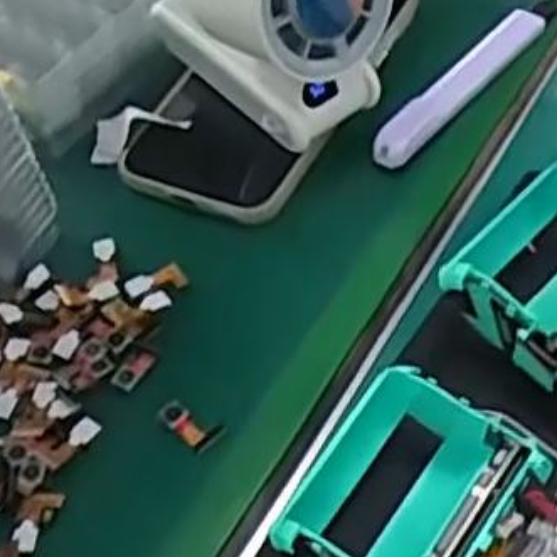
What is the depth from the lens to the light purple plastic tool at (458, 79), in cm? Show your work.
Edges: (374, 163), (535, 12)
Actual span across the view ≈ 9.5 cm
Span in the image = sqrt((535 - 374)^2 + (163 - 12)^2) = 221 px
Focal length ≈ 1020 px
Depth = focal length * actual span / span in the image = 1020 * 9.5 / 221 = 43.8 cm
